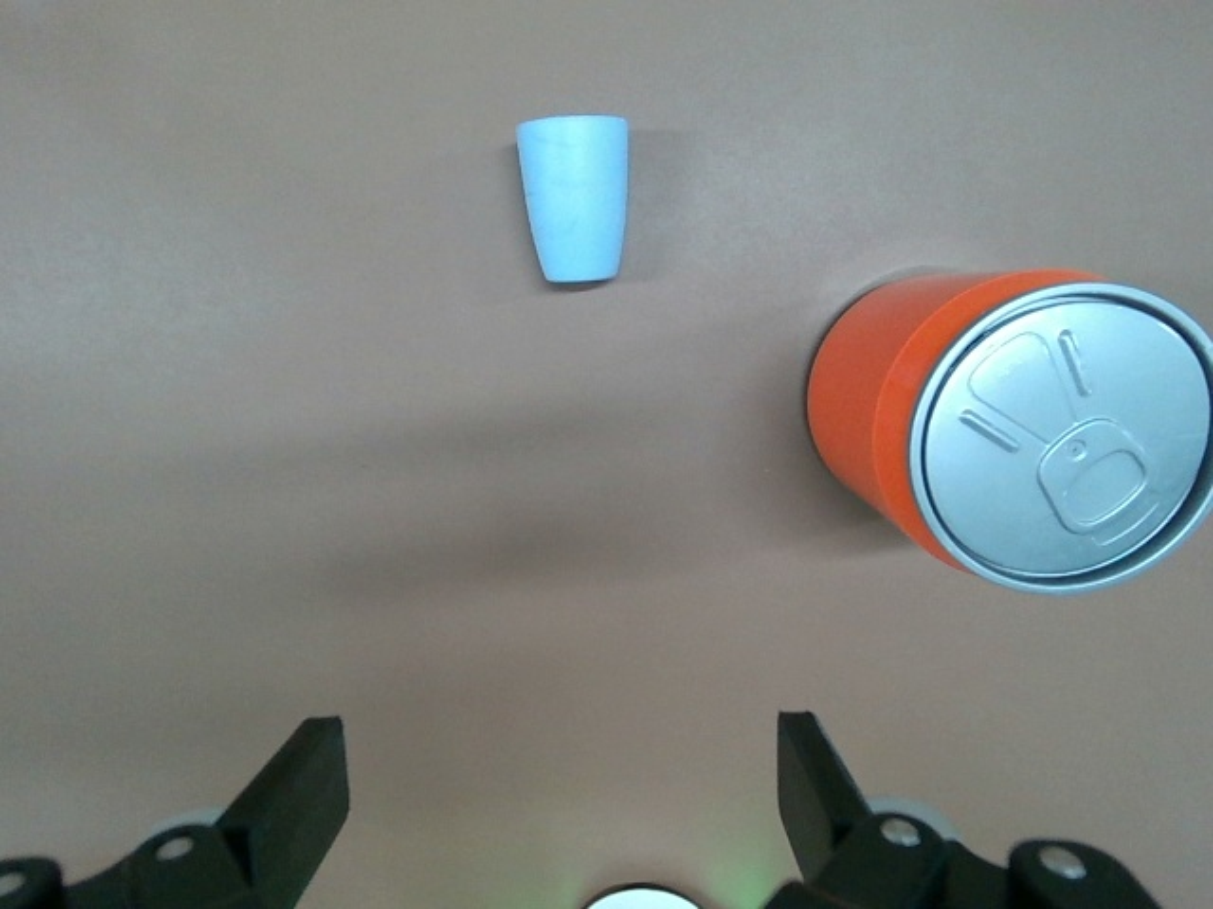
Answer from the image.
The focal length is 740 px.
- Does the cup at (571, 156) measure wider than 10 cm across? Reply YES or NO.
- NO
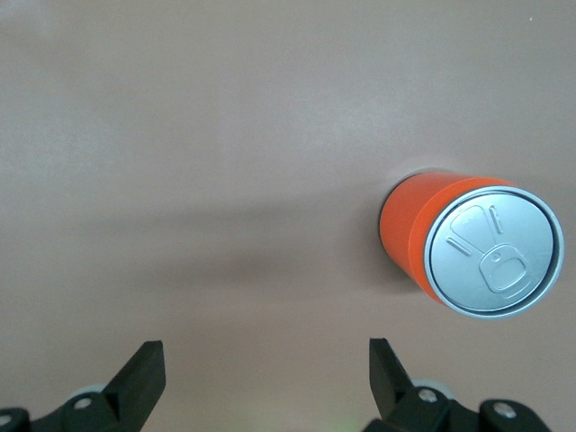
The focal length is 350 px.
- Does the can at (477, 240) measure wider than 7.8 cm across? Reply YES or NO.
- YES
